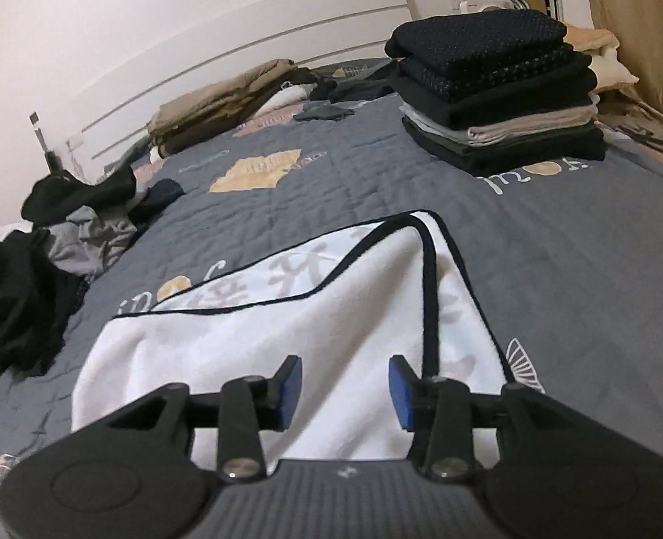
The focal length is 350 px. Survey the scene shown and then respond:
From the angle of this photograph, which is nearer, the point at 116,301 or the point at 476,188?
the point at 476,188

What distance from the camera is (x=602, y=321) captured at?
0.739 ft

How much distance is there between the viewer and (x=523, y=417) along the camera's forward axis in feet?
0.22

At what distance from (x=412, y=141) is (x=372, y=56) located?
109.0 centimetres

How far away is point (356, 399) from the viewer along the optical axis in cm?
21.0

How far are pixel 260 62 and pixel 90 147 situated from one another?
995 mm

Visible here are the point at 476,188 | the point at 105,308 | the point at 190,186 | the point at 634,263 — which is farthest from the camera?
the point at 190,186

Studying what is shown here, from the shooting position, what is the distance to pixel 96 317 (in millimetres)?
478

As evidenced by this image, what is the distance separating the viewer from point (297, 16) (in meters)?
1.29

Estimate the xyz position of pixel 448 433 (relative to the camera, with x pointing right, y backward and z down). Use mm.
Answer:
(24, -66, 34)

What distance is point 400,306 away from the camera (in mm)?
256

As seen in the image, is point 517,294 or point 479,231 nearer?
point 517,294

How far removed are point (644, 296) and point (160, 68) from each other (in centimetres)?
182.9

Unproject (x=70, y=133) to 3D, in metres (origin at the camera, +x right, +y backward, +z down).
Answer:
(-1.443, -1.451, -0.750)

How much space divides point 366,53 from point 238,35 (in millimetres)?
588

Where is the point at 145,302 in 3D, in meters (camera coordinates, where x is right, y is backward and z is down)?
(-0.269, -0.462, 0.047)

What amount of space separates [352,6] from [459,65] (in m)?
1.30

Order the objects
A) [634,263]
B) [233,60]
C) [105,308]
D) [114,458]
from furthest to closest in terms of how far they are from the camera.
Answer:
1. [233,60]
2. [105,308]
3. [634,263]
4. [114,458]

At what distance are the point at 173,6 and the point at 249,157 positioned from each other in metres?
1.14

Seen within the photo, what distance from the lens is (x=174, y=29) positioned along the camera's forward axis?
1263 millimetres

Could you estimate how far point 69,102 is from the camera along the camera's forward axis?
1352 mm

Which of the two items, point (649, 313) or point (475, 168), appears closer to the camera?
point (649, 313)

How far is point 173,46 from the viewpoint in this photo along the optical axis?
1286 millimetres
